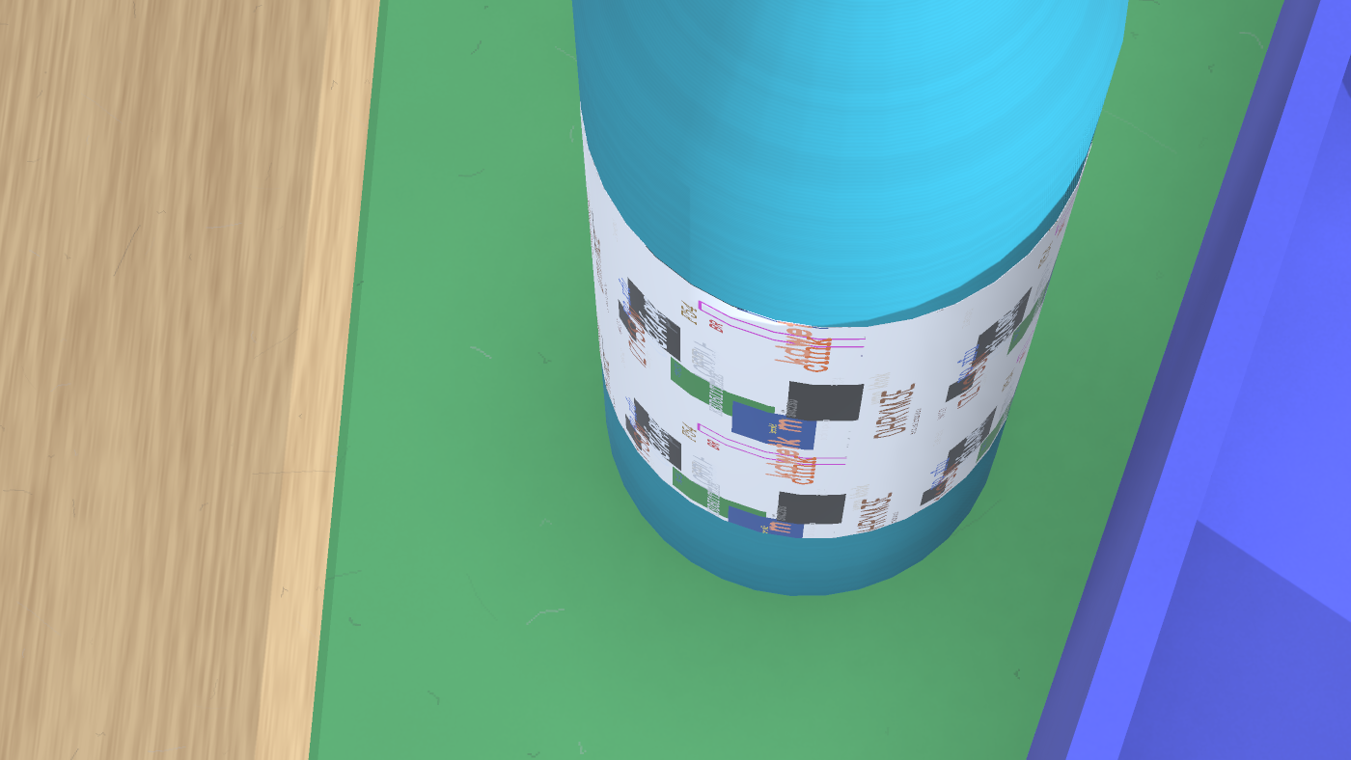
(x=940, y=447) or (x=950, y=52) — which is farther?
(x=940, y=447)

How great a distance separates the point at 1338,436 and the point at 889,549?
9.4 centimetres

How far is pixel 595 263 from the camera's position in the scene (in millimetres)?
510

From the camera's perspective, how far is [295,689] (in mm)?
1265

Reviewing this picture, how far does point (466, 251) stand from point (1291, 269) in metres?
0.160

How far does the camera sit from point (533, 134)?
0.625 m

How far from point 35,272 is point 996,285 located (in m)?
0.922

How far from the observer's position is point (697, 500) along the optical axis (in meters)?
0.555

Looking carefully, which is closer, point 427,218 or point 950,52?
point 950,52

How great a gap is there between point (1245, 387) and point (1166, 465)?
0.185 metres

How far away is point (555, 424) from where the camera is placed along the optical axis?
0.606 m

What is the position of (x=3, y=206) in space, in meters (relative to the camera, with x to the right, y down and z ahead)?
(-0.283, -0.073, 1.333)

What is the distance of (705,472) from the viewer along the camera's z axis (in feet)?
1.761

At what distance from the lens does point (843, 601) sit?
594 millimetres

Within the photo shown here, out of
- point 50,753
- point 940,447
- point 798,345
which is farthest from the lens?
point 50,753

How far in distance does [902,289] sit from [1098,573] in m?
0.119

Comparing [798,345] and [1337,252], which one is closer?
[798,345]

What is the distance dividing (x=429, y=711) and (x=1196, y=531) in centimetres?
14.8

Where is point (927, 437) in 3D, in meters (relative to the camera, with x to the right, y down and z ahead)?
(0.041, 0.009, 0.514)

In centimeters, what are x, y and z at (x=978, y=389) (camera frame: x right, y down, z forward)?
(4.9, 0.1, 50.7)

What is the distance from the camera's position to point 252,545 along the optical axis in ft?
4.214

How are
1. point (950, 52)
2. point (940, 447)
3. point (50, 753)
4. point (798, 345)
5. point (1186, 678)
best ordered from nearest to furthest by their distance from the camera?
point (950, 52) → point (798, 345) → point (940, 447) → point (1186, 678) → point (50, 753)

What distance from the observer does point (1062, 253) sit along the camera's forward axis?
61.7cm
